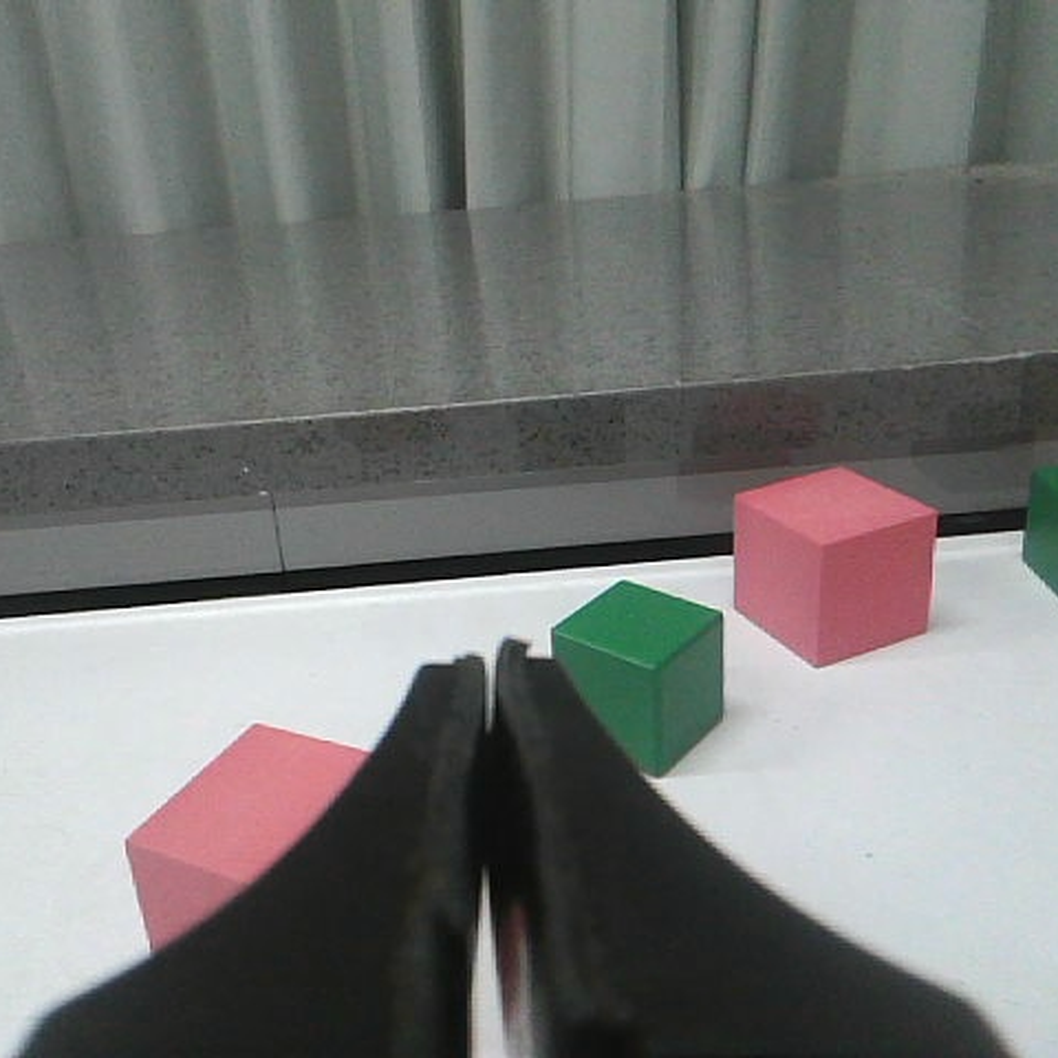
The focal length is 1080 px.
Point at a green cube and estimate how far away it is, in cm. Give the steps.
Location: (640, 651)
Endpoints: (604, 592), (707, 730)
Apparent size = √((707 − 604)² + (730 − 592)²) = 172 px
Real size ≈ 6.5 cm
Depth = focal length × real size / apparent size = 1080 × 6.5 / 172 = 40.8 cm
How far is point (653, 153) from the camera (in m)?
1.149
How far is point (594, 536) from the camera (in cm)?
55.3
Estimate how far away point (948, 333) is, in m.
0.557
